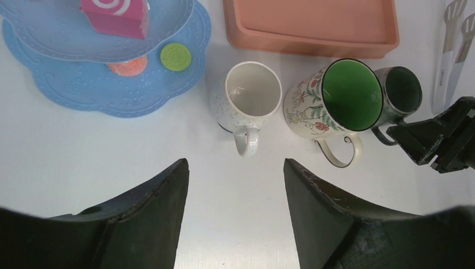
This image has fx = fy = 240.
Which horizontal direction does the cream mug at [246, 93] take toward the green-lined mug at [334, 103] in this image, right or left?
right
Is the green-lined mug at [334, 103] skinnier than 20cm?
yes
